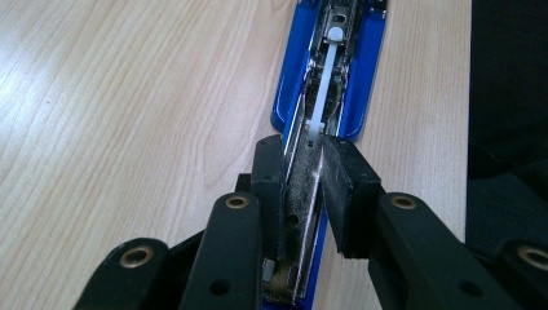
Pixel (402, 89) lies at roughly 16.5 cm from the camera.
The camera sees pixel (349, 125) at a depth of 14.5 cm.
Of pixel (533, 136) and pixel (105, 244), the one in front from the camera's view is pixel (105, 244).
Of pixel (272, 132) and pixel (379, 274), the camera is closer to pixel (379, 274).
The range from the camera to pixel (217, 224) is 6.4 cm.
